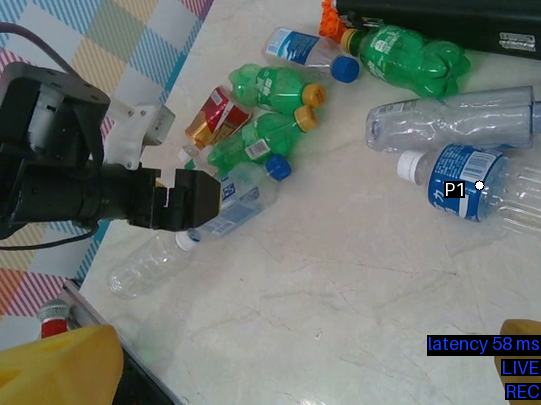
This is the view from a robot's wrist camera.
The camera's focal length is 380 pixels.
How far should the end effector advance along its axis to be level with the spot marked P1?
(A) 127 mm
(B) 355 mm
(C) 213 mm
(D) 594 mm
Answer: (C) 213 mm
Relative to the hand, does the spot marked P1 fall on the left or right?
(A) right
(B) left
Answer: (A) right
